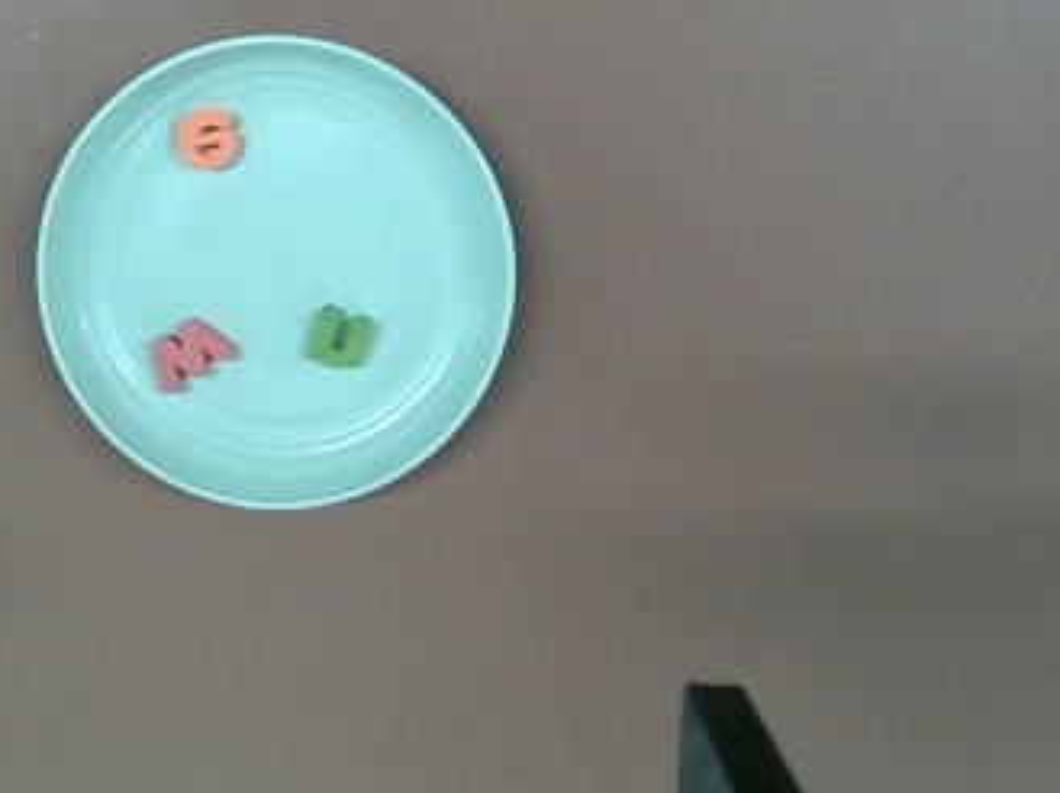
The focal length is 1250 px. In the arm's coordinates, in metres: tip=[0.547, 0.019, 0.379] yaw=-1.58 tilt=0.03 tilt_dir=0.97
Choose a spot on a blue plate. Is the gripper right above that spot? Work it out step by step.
Blue plate: pixel (359, 204)
Going straight down, the gripper lands at: (396, 310)
Offset right in the picture ≈ -0.015 m
Offset up in the picture ≈ 0.046 m
Picture right, in the arm's axes = (cos(yaw), sin(yaw)) = (cos(-1.58), sin(-1.58)) = (-0.009, -1.000)
Picture up, in the arm's axes = (-sin(yaw), cos(yaw)) = (1.000, -0.009)
Move = offset right * picture right + offset up * picture up = -0.015 * (-0.009, -1.000) + 0.046 * (1.000, -0.009) = (0.046, 0.015) m
Target = tip + move = (0.547, 0.019) + (0.046, 0.015) = (0.593, 0.034) m
Distance to move = sqrt(0.046^2 + 0.015^2) = 0.048 m
Lined up (within 0.02 m)? 0.048 >= 0.02, so no
